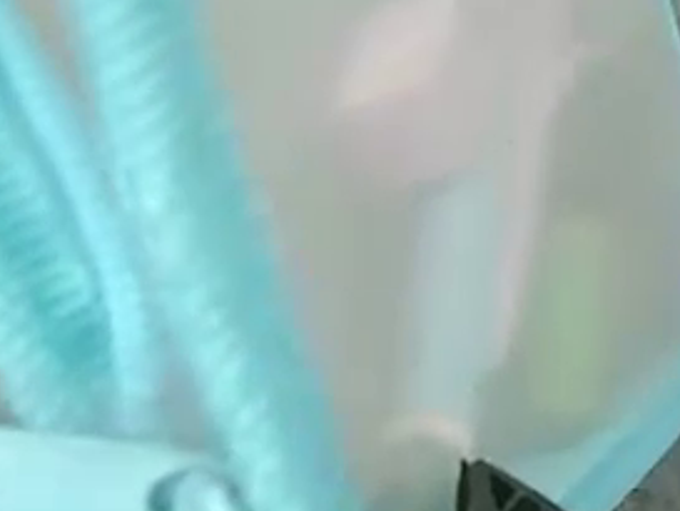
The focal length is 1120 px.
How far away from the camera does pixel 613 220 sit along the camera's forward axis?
240mm

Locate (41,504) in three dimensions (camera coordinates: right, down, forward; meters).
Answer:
(-0.023, 0.019, 0.088)

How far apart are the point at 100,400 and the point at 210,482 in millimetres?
11

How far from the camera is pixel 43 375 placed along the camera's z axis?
0.089m

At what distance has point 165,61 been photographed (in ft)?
0.298

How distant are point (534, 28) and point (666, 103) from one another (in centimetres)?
4.8

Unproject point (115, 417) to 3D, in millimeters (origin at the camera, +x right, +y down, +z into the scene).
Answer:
(-18, 13, 91)

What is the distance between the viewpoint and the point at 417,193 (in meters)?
0.198

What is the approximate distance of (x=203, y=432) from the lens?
0.297 ft

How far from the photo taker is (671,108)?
26.9cm

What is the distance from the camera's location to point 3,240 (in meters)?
0.090

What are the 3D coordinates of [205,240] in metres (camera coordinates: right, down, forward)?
(-0.010, -0.001, 0.090)

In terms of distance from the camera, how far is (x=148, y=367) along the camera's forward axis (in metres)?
0.091

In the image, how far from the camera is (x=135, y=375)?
0.090m
